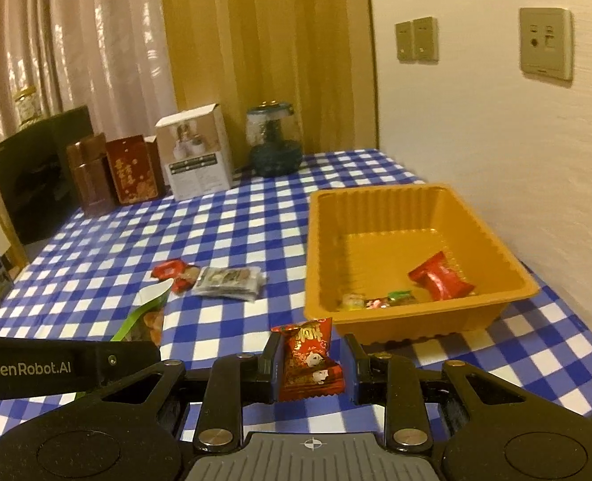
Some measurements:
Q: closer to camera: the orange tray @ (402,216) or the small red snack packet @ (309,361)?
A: The small red snack packet.
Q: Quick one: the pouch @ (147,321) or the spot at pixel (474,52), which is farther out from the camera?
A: The spot at pixel (474,52).
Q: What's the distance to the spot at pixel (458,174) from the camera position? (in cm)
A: 51.7 centimeters.
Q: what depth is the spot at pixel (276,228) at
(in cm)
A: 54.3 centimeters.
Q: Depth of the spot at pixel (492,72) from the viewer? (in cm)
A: 36.0 centimeters.
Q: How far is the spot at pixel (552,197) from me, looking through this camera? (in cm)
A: 30.6 centimeters.
